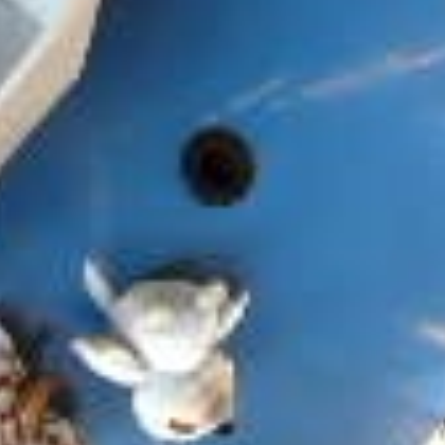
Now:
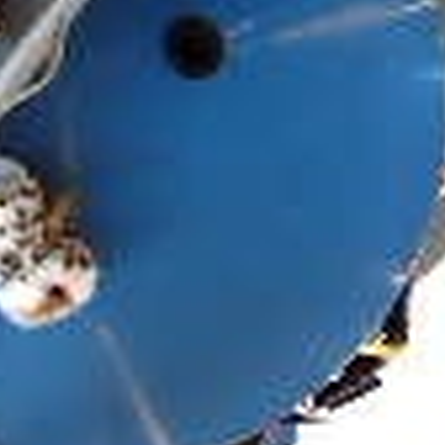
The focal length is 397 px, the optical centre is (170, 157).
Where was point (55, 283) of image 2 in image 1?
out of view
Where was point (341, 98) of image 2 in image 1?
[396, 210]
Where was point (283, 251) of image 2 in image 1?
[323, 400]
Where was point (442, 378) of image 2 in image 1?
out of view
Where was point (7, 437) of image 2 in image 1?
out of view
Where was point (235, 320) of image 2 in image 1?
out of view
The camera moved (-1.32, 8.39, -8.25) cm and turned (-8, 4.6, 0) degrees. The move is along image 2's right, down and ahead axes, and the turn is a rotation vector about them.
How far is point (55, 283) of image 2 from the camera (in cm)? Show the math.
In image 1: out of view, so can't triangulate
Depth by eye ≈ 32.1 cm
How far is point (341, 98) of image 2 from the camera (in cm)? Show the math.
In image 1: (396, 210)
Lens distortion: too large to triangulate
Depth by eye ≈ 52.8 cm
